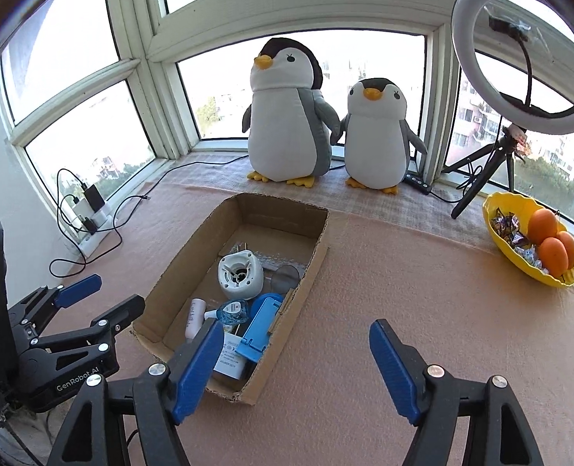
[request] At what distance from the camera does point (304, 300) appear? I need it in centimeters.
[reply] Roughly 29.6 centimeters from the viewpoint.
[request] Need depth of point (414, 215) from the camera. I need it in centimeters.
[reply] It's roughly 38.2 centimeters from the lens.
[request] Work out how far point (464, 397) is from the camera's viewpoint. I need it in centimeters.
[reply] Close to 5.0 centimeters.
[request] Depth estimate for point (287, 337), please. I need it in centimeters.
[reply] 25.8 centimeters or so.
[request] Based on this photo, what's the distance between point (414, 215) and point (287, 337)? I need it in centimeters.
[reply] Roughly 30.0 centimeters in a straight line.
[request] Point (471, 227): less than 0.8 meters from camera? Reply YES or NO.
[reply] YES.
